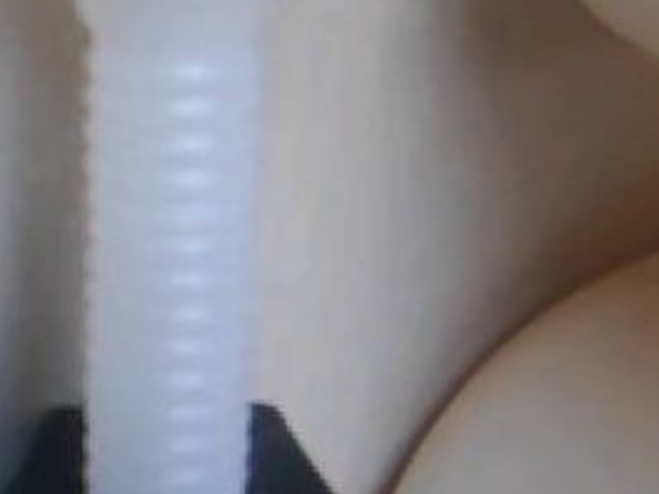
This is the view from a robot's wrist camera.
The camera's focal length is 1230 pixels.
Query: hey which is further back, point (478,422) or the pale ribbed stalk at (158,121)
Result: I think point (478,422).
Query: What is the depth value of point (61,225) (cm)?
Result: Somewhere near 11.6 centimeters.
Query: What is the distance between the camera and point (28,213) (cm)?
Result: About 11.3 centimeters.
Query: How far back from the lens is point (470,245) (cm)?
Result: Somewhere near 15.8 centimeters.
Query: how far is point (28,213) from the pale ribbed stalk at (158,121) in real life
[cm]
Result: My estimate is 3.5 centimeters.
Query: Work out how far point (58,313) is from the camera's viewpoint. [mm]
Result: Somewhere near 120 millimeters.
